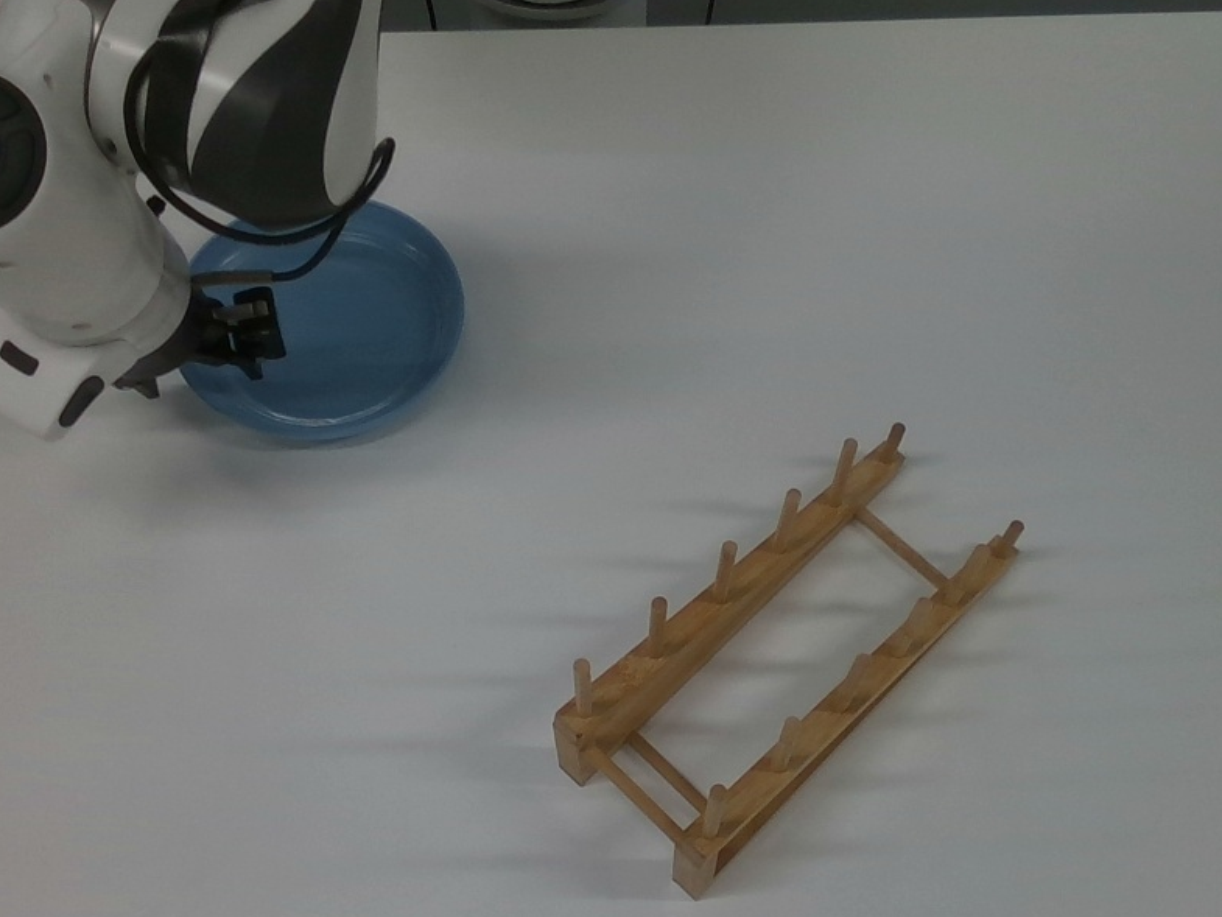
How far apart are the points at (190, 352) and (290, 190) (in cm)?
19.1
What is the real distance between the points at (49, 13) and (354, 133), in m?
0.137
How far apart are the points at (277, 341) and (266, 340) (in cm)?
1.0
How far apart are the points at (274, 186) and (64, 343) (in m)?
0.156
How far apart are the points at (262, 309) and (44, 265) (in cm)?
22.4
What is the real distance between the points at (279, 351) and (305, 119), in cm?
27.6
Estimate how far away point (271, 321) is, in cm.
83.2
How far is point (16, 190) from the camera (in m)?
0.576
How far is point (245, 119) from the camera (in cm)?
61.8
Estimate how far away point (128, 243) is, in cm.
65.2
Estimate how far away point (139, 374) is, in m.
0.788
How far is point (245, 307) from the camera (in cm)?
82.8
